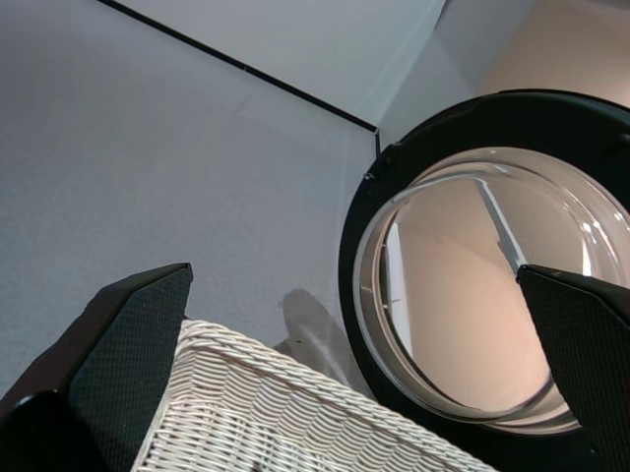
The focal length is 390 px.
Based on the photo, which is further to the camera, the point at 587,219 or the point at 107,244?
the point at 107,244

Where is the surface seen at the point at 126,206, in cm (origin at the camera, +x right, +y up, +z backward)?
(-40.2, 6.9, -82.4)

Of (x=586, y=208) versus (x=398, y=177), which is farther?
(x=398, y=177)

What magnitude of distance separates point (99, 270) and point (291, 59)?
4.280 ft

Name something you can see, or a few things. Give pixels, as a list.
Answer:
- round glass door (472, 285)

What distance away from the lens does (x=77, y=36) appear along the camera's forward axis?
1247 mm

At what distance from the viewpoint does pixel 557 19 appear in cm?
74.2

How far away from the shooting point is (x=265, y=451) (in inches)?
10.27

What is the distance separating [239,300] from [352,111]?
1.27 metres

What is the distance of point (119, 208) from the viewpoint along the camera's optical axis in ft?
2.66

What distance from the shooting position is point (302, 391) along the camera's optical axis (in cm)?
25.9

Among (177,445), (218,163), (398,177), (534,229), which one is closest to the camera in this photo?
(177,445)

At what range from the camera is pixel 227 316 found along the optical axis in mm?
740

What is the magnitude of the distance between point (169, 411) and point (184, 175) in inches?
32.56

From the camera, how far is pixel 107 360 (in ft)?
0.23

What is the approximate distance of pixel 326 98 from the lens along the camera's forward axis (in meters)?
1.75

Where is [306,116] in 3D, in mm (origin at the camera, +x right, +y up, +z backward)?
(-29, 520, -1631)

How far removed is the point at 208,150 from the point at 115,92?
0.32 m
